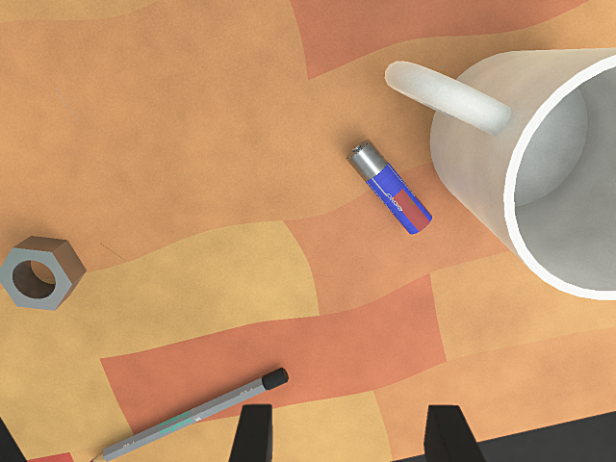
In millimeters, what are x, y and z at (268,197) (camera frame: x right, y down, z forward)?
(-20, -17, 248)

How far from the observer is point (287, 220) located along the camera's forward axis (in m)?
0.252

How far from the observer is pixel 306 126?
0.236 m

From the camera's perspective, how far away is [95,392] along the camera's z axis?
28.7cm

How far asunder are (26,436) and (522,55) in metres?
0.335

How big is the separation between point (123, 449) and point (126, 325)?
78 mm

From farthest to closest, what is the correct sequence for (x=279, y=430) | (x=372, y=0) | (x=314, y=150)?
1. (x=279, y=430)
2. (x=314, y=150)
3. (x=372, y=0)

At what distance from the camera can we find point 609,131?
0.702ft

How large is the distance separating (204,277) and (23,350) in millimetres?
113

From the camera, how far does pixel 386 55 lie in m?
0.225

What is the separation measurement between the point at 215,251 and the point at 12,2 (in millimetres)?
143

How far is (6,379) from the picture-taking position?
0.935 ft

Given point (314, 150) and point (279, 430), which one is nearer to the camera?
point (314, 150)

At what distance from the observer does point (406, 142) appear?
0.239 meters

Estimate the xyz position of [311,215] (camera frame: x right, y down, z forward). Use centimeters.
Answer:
(0.2, -0.8, 25.1)

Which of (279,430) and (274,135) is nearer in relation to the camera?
(274,135)

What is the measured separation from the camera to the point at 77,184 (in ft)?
0.809
